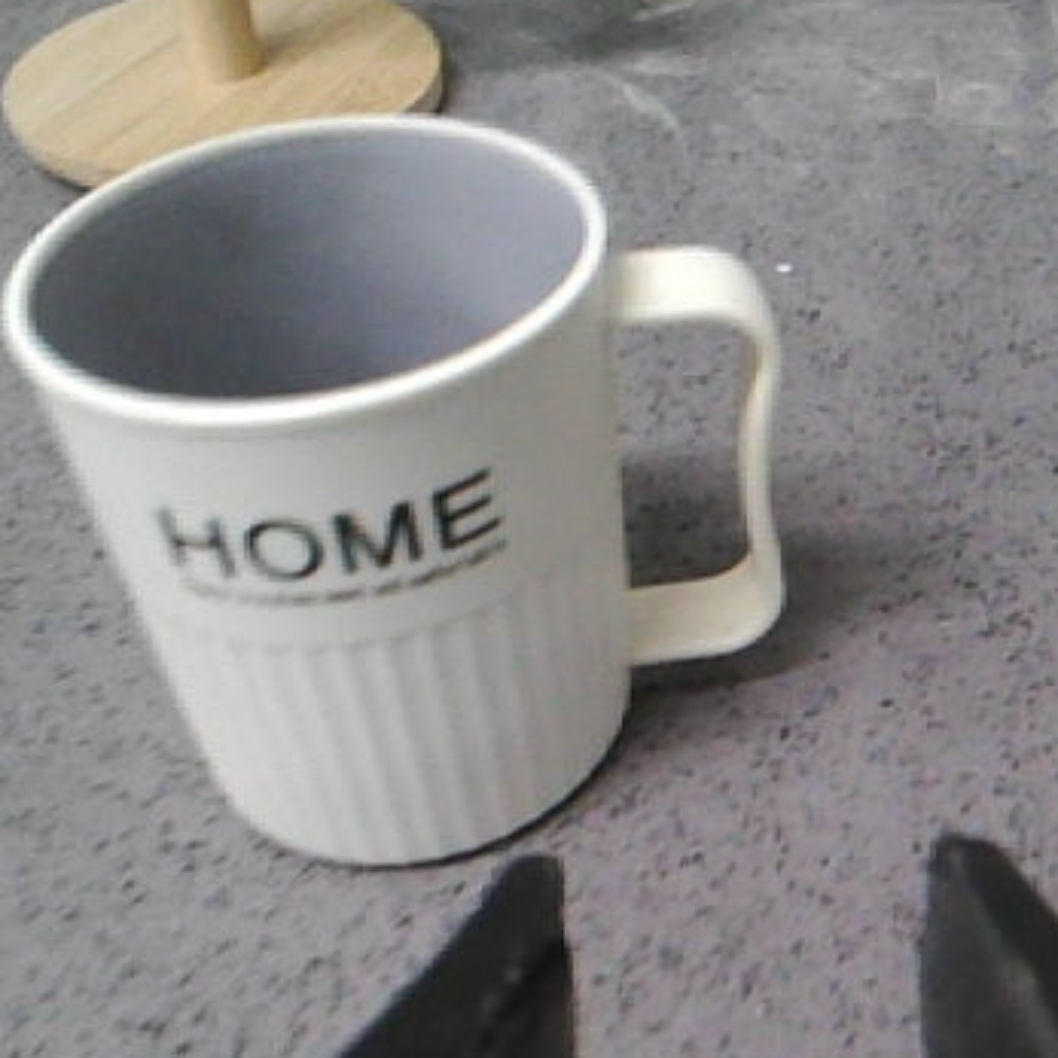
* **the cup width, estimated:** 10 cm.
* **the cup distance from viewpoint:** 26 cm.
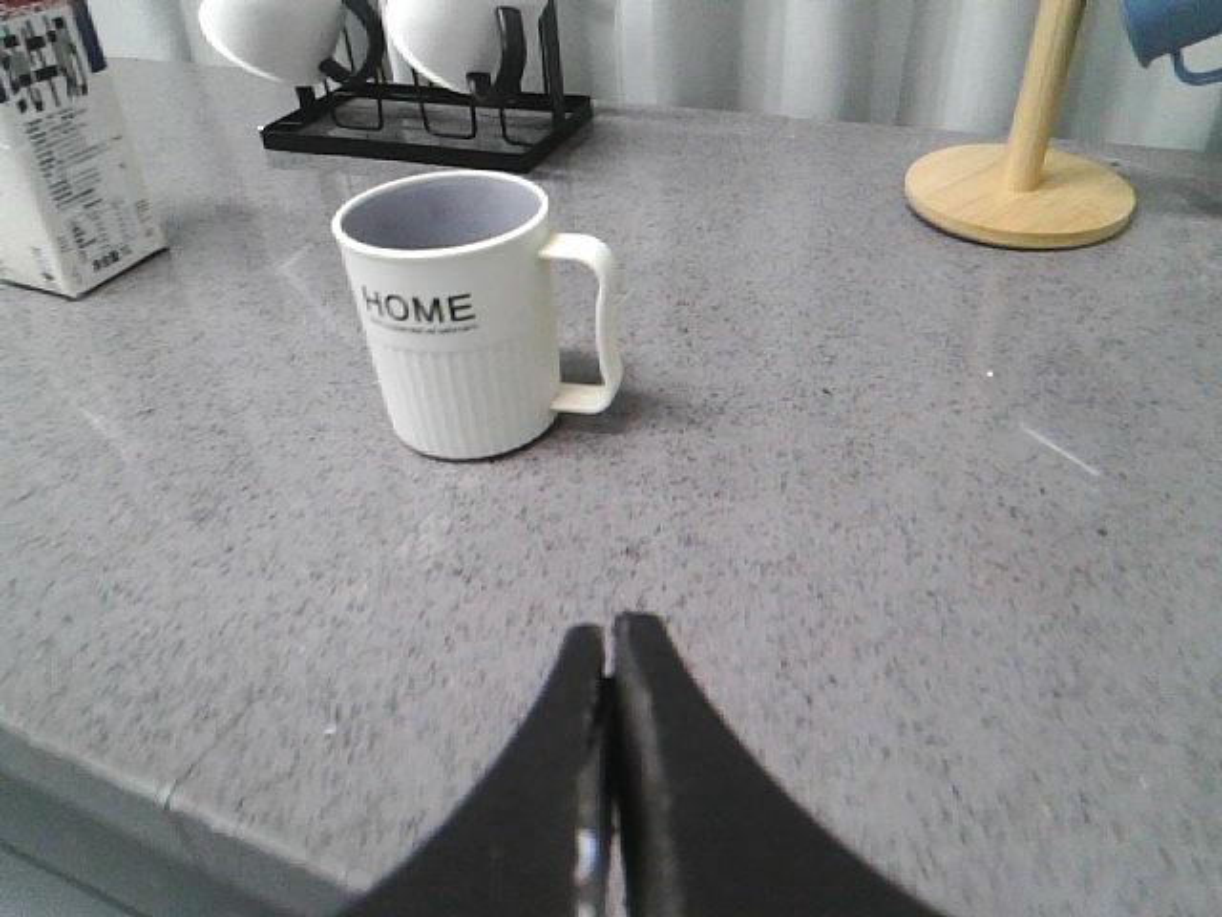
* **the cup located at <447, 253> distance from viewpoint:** 33 cm.
